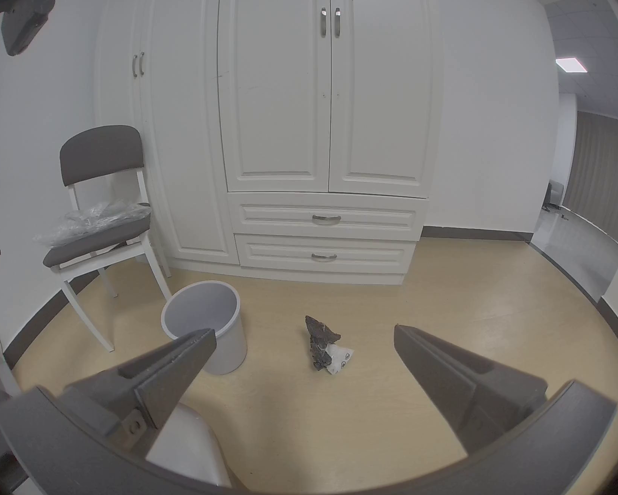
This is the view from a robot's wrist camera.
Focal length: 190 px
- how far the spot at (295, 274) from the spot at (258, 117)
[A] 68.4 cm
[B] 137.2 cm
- A
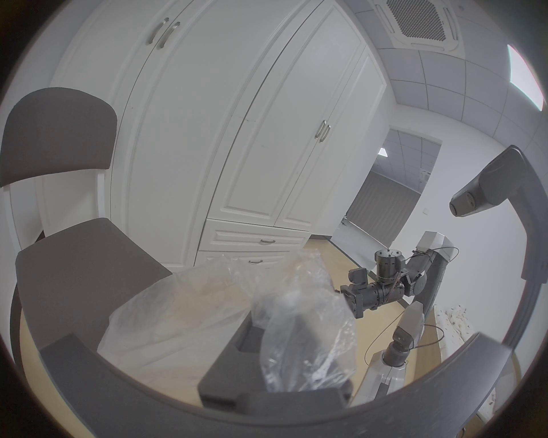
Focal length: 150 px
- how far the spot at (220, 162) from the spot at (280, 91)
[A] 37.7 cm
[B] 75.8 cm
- A
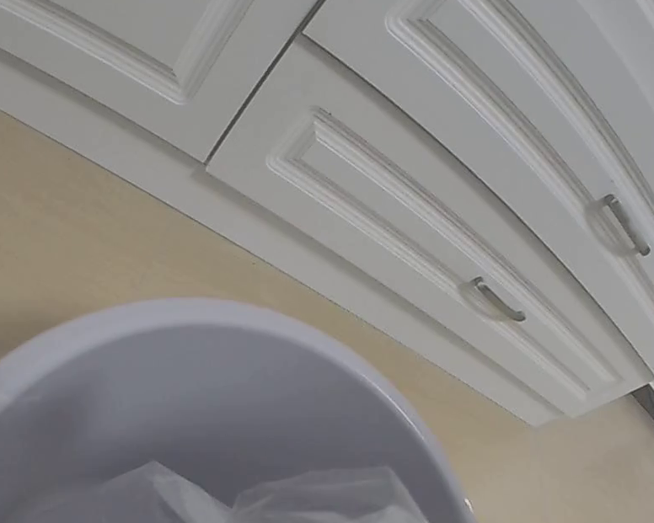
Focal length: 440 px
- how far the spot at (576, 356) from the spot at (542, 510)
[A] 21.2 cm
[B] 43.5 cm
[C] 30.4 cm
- C
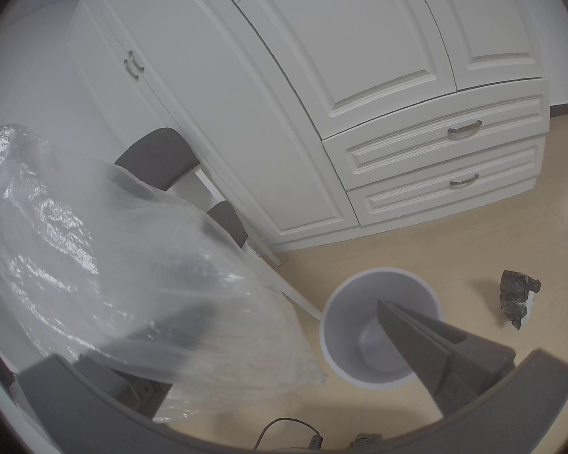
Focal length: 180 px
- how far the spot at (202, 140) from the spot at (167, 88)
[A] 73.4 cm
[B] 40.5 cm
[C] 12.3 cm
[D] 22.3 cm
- D
